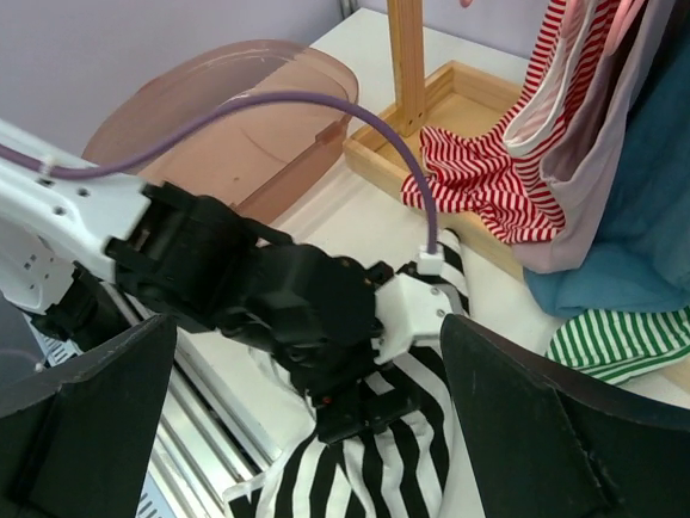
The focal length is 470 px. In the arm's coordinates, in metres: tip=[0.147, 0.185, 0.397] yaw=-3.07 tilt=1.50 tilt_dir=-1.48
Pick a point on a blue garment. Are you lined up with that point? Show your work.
Blue garment: pixel (635, 269)
Where the gripper would land, going straight down: (404, 505)
Error right in the picture: about 0.245 m
Error up in the picture: about 0.181 m
Picture right, in the arm's axes = (cos(yaw), sin(yaw)) = (cos(-3.07), sin(-3.07)) = (-0.997, -0.072)
Picture up, in the arm's axes = (-sin(yaw), cos(yaw)) = (0.072, -0.997)
Move = error right * picture right + error up * picture up = 0.245 * (-0.997, -0.072) + 0.181 * (0.072, -0.997) = (-0.231, -0.198) m
Goal = tip + move = (0.147, 0.185) + (-0.231, -0.198) = (-0.084, -0.013) m
Distance to move = sqrt((-0.231)^2 + (-0.198)^2) = 0.304 m
Lined up (within 0.02 m)? 0.304 >= 0.02, so no
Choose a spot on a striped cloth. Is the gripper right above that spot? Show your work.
Striped cloth: pixel (611, 346)
Where the gripper would land, going straight down: (404, 505)
Error right in the picture: about 0.216 m
Error up in the picture: about 0.126 m
Picture right, in the arm's axes = (cos(yaw), sin(yaw)) = (cos(-3.07), sin(-3.07)) = (-0.997, -0.072)
Picture up, in the arm's axes = (-sin(yaw), cos(yaw)) = (0.072, -0.997)
Move = error right * picture right + error up * picture up = 0.216 * (-0.997, -0.072) + 0.126 * (0.072, -0.997) = (-0.206, -0.141) m
Goal = tip + move = (0.147, 0.185) + (-0.206, -0.141) = (-0.059, 0.044) m
Distance to move = sqrt((-0.206)^2 + (-0.141)^2) = 0.250 m
Lined up (within 0.02 m)? 0.250 >= 0.02, so no
